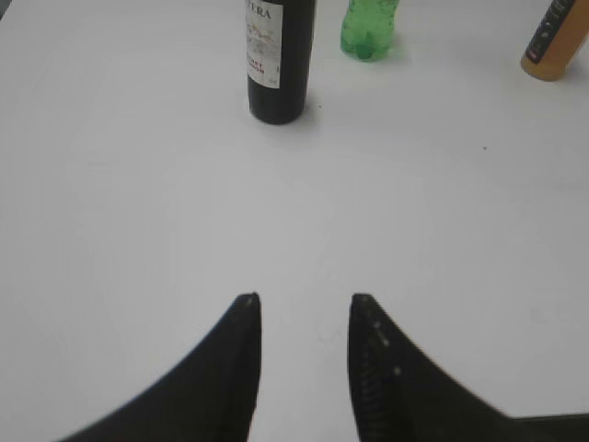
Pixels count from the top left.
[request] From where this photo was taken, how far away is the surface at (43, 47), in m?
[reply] 0.514
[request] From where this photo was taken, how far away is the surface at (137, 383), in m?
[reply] 0.296
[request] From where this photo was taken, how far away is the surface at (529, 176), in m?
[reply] 0.444
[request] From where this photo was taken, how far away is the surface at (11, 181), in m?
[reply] 0.391
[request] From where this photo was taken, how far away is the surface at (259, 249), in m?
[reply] 0.368
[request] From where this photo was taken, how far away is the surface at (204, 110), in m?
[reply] 0.470
